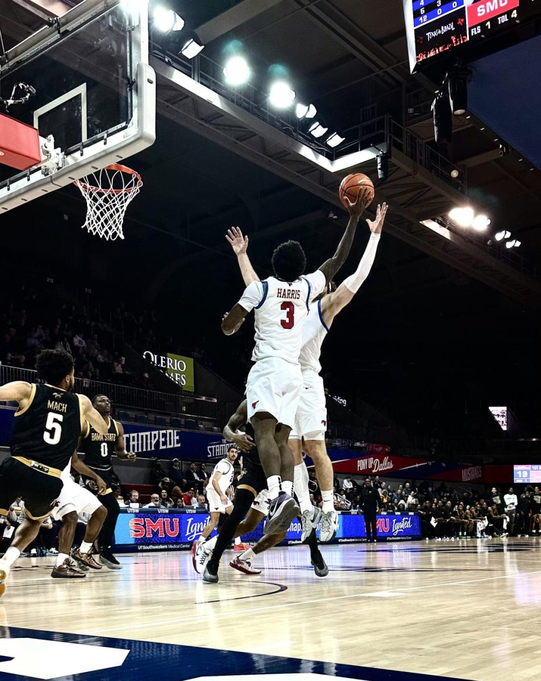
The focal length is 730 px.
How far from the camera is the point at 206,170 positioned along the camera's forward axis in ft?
72.0

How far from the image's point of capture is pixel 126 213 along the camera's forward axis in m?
24.1

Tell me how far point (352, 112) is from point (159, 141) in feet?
17.5

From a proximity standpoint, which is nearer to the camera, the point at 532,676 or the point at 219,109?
the point at 532,676

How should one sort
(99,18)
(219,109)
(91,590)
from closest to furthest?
(91,590) < (99,18) < (219,109)

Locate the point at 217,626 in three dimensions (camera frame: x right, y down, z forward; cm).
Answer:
(-25, 134, 341)

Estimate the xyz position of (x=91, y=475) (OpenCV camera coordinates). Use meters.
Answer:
(-1.87, 1.41, 7.63)

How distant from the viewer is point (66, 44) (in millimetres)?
7414

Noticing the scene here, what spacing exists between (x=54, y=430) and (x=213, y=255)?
2384 cm

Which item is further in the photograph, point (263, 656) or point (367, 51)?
point (367, 51)

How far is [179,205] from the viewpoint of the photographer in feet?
79.7

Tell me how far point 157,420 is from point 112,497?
12.3 meters

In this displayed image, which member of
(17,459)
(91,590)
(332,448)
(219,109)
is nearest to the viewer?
(17,459)

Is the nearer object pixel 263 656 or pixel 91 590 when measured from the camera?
pixel 263 656

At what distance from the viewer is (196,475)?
2058 cm

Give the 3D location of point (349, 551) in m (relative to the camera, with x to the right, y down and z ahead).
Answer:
(1.51, 4.03, 13.94)

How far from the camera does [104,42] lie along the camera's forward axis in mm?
7055

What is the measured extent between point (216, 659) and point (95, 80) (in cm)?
601

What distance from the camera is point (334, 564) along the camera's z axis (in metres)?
9.36

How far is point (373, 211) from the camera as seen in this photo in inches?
806

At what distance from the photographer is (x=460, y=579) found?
249 inches

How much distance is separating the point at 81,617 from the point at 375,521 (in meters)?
17.5

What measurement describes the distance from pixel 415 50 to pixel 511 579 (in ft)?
19.3
